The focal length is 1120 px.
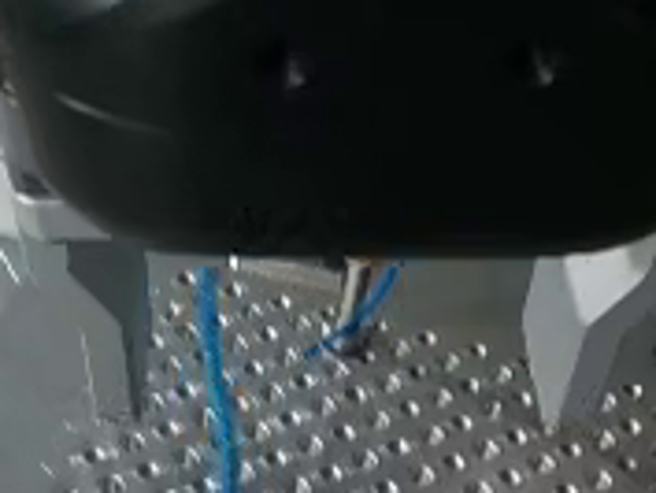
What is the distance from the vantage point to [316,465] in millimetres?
390

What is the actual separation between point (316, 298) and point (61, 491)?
139 mm

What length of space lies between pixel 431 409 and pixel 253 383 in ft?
0.218

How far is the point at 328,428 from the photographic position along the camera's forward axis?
0.404 meters

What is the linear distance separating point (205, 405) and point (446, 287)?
0.403 feet

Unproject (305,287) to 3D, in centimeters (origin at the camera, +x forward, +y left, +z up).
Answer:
(46.3, 0.9, -1.7)

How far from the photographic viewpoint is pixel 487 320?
460mm

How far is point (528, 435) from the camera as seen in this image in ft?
1.356

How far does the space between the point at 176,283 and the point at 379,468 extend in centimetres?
12.0

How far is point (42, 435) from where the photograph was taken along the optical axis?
1.262 feet

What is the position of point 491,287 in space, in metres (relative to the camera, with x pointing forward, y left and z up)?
(0.476, -0.068, -0.017)

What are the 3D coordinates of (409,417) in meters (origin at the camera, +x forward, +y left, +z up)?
(0.413, -0.030, -0.063)

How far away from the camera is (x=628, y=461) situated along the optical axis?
0.411 metres

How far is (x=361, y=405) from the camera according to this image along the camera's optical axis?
41.5 centimetres

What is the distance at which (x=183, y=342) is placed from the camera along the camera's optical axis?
1.405 ft

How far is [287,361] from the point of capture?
1.416 ft
